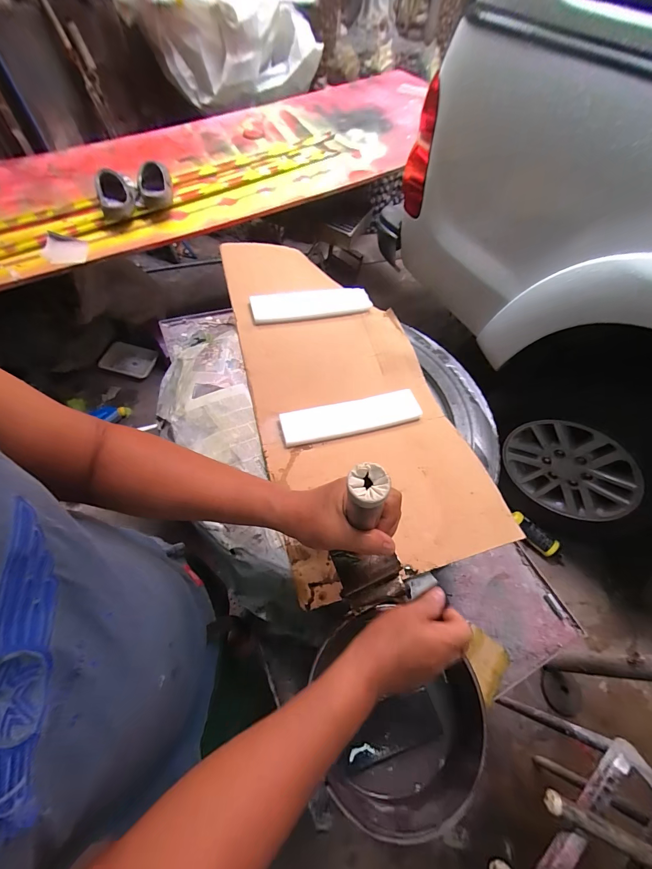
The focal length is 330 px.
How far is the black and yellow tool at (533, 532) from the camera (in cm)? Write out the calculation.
Edge pixels: (512, 514), (560, 550)
True span across the view ≈ 26.8 cm
Apparent span = √((560 - 512)² + (550 - 514)²) = 60 px
Distance from the camera = focal length · true span / apparent span = 330 · 26.8 / 60 = 147.4 cm
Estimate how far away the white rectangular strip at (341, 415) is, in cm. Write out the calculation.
Edge pixels: (281, 431), (419, 404)
True span across the view ≈ 28.7 cm
Apparent span = √((419 - 281)² + (431 - 404)²) = 141 px
Distance from the camera = focal length · true span / apparent span = 330 · 28.7 / 141 = 67.2 cm
